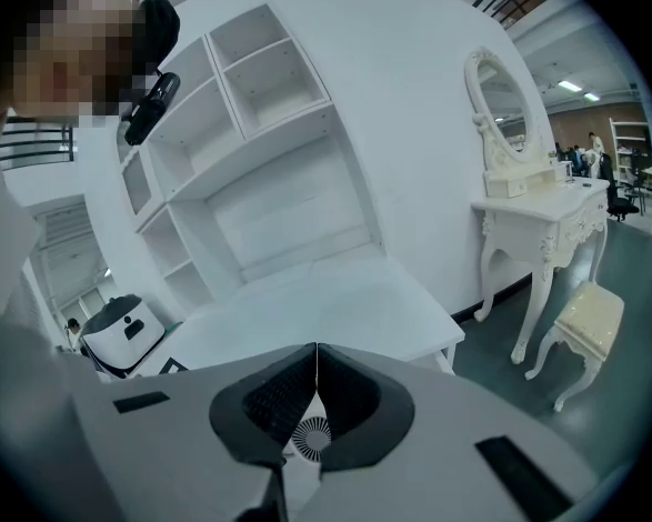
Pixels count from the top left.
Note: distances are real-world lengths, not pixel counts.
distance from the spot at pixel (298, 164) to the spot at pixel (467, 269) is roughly 105 centimeters
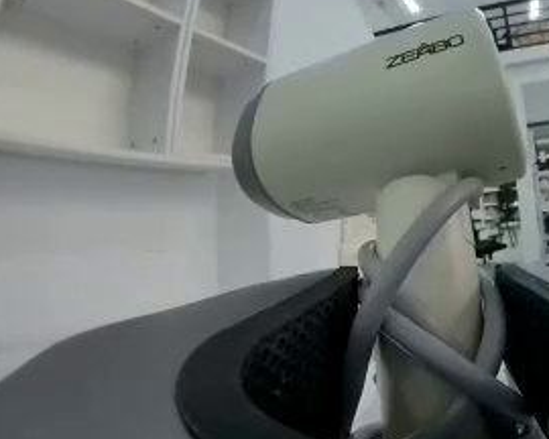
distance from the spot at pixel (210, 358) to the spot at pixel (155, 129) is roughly 79 centimeters
